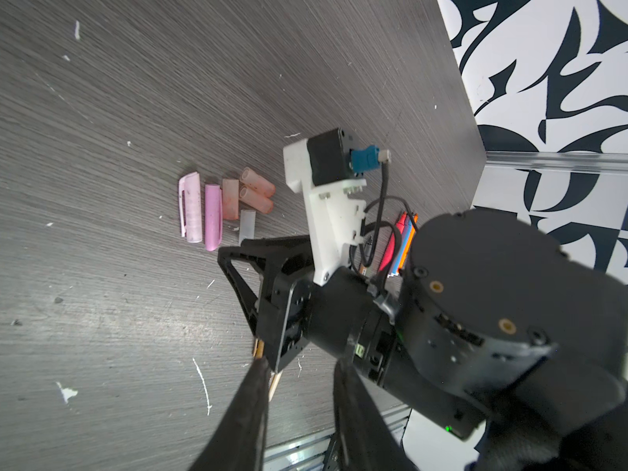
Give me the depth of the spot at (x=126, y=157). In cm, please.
19.2 centimeters

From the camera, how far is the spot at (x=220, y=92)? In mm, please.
229 millimeters

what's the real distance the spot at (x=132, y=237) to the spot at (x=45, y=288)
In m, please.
0.061 meters

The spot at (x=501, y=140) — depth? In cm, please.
77.6 centimeters

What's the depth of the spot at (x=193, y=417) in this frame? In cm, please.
29.0 centimeters

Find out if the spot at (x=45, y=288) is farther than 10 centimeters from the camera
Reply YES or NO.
YES

